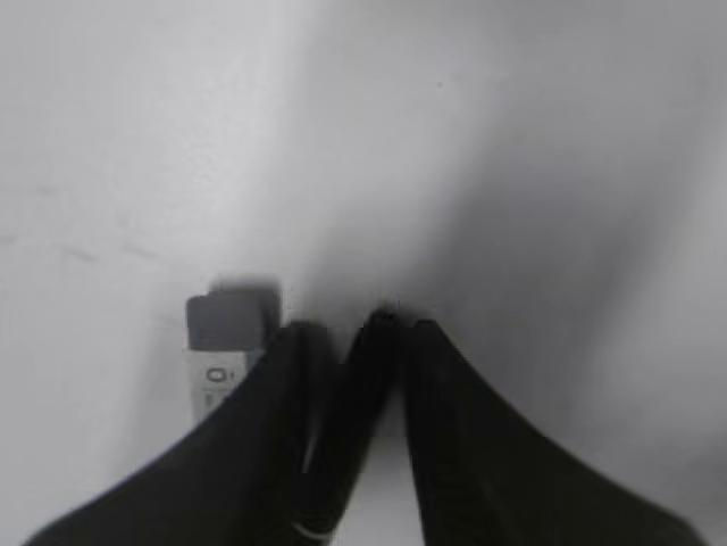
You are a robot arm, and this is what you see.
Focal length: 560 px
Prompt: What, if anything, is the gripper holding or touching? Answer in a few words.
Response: A black, pen-like object

Prompt: Taking depth into account, what's the distance between the pen at (369, 365) and point (652, 46)?
Response: 75 mm

Prompt: How far back from the lens is point (209, 320)?
Response: 106 mm

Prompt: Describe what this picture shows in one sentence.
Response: A blurry greyscale close-up shows two dark gripper fingers on either side of a slim black pen-like object above a pale surface, with a small grey-ended block with printed markings to the left.

Prompt: I want to know how far point (424, 471) is from the camera.
Response: 103 mm

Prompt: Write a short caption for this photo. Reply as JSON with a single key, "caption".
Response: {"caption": "Dark gripper fingers around a black pen-like object on a pale surface"}

Prompt: What's the depth to the pen at (369, 365)?
Response: 110 mm

